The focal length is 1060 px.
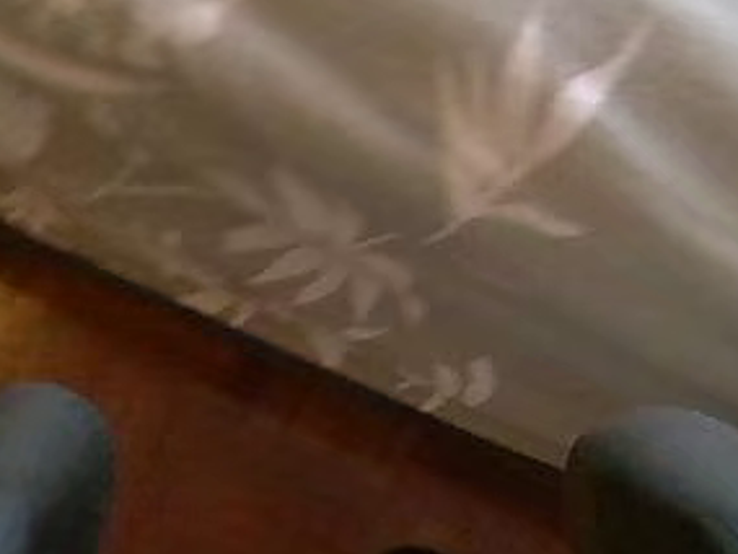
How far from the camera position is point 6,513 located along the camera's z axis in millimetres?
70

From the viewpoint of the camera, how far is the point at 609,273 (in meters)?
0.295

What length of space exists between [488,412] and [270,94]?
157 mm

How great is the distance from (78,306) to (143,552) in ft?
0.550

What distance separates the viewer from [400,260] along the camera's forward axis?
12.42 inches

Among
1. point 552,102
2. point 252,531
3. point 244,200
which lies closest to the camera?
point 552,102

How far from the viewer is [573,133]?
0.916 ft

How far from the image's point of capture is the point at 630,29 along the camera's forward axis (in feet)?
0.900

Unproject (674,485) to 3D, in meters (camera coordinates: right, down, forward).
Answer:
(0.024, 0.017, 0.085)

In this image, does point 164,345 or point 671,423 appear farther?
point 164,345

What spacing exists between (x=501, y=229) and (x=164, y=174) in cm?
10.4

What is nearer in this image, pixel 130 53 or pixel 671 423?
pixel 671 423

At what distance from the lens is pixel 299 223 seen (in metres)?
0.321

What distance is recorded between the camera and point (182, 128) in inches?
11.91

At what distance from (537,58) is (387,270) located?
8.2 centimetres

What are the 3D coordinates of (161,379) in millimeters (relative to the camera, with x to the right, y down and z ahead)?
(-137, 67, 670)

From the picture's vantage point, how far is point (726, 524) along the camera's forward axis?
0.077 meters

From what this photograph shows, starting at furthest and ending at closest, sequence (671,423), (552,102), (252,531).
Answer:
(252,531) → (552,102) → (671,423)

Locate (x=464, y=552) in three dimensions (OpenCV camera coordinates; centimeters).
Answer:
(6.0, 17.7, 66.1)

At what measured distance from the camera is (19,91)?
30.9 centimetres

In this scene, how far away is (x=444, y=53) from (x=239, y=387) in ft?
1.396

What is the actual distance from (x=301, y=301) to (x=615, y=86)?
0.141 m

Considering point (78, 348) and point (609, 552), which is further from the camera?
point (78, 348)
